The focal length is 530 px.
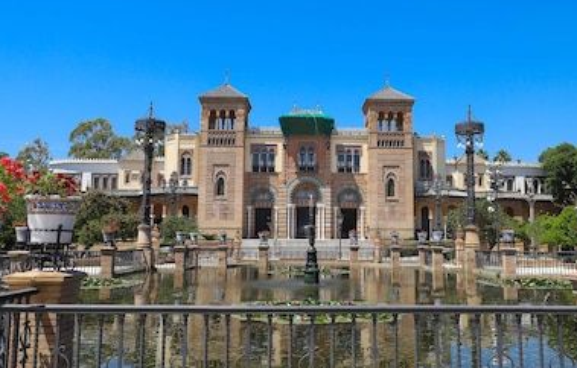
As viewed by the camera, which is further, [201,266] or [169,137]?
[169,137]

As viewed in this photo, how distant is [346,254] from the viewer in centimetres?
3859

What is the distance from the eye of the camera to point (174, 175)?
49357 mm

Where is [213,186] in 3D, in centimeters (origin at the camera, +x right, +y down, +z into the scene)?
(-673, 18, 4909)

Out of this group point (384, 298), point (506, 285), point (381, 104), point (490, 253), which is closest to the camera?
point (384, 298)

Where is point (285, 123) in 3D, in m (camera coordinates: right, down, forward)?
(-0.23, -5.66, 49.95)

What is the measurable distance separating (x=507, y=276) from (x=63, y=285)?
729 inches

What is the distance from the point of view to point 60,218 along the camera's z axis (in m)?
6.03

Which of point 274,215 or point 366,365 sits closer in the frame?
point 366,365

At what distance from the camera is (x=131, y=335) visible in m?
9.63

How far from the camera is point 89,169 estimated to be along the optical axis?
5850cm

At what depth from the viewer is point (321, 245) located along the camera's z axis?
138 ft

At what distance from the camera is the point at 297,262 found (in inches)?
1274

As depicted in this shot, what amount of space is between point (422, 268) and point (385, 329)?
18.1 meters

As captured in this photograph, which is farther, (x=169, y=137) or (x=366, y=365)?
(x=169, y=137)

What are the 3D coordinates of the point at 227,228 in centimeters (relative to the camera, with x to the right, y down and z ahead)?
(-546, 405, 4894)

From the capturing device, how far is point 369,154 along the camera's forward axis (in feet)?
162

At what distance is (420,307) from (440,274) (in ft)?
68.9

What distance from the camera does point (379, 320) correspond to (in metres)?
11.1

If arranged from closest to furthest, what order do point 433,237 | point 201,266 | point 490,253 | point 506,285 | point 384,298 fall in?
point 384,298, point 506,285, point 490,253, point 201,266, point 433,237

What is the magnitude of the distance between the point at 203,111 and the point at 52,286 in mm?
45375

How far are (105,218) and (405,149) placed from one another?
2855 cm

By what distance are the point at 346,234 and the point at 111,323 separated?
136ft
